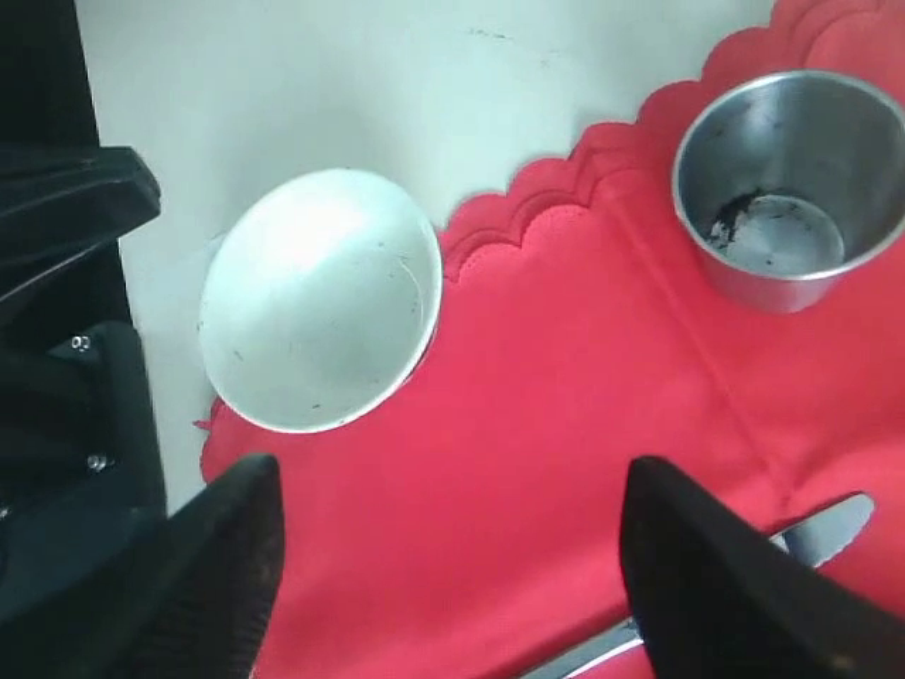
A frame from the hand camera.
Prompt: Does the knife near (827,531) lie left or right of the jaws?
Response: right

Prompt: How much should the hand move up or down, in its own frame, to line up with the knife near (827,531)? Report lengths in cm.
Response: down by 9.9

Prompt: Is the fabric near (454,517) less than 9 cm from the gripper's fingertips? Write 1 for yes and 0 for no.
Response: 0

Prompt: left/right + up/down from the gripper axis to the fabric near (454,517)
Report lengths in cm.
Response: right by 0.3 and down by 12.6

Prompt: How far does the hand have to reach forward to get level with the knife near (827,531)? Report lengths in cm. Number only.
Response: 12.1

